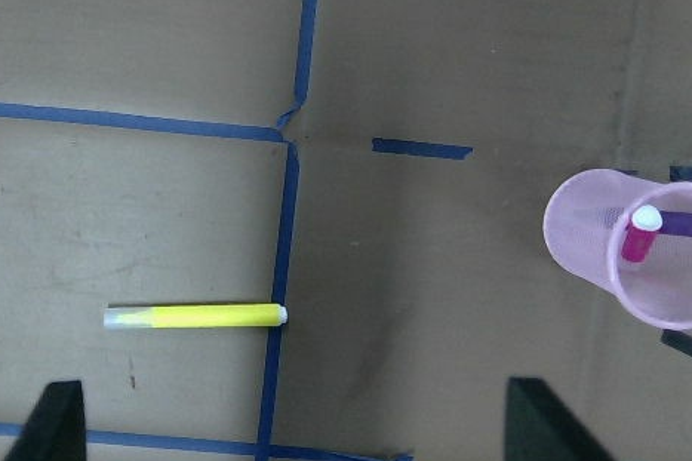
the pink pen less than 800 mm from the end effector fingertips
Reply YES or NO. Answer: YES.
